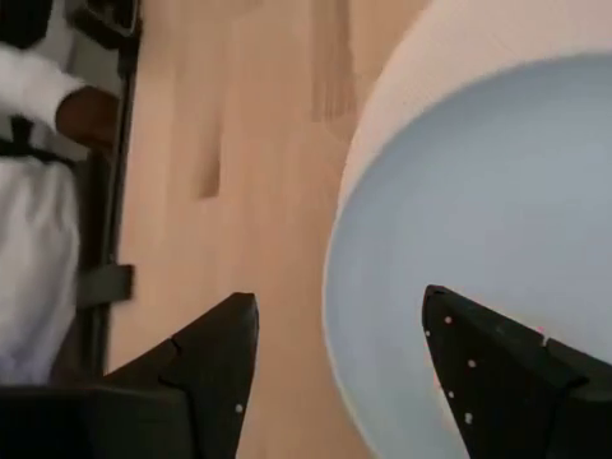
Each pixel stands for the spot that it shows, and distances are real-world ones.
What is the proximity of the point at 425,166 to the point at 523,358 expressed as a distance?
0.123m

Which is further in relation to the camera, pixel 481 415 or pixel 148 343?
pixel 148 343

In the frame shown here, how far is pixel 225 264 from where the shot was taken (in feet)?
0.780

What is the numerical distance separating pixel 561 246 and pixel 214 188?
0.613 ft

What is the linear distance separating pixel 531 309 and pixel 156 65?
300 mm

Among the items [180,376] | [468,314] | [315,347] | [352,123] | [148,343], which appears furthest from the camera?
[148,343]

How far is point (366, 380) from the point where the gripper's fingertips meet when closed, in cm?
6.2

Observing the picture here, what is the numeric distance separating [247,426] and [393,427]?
0.089m

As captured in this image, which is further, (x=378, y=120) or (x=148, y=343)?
(x=148, y=343)

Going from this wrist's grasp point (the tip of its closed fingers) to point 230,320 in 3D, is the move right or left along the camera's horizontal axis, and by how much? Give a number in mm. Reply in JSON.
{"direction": "left", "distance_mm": 25}

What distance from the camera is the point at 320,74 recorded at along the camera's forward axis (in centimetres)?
23.8

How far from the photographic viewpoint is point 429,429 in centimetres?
14.4

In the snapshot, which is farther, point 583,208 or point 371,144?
point 371,144

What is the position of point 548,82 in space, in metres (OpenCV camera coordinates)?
(0.097, -0.059, 0.163)

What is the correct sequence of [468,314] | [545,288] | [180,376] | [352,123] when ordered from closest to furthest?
[180,376]
[468,314]
[545,288]
[352,123]

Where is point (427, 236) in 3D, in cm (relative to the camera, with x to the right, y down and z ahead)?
(5.0, 0.3, 17.1)

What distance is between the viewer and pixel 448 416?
14.7cm

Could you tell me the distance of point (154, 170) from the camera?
0.940 feet

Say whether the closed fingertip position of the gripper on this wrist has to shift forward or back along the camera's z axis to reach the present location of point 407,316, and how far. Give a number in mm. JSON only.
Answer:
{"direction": "forward", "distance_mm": 53}

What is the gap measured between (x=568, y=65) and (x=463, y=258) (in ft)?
0.281

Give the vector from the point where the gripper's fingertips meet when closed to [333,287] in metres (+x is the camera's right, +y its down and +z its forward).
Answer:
(0.001, 0.005, 0.061)

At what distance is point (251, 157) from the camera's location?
0.248 meters

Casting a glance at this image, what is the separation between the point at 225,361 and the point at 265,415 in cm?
14.7

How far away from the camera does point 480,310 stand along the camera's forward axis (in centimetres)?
8.8

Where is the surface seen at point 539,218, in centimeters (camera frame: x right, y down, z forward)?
(8.8, -0.4, 15.5)

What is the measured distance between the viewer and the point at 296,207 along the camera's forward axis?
22.4 centimetres

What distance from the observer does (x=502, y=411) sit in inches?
2.82
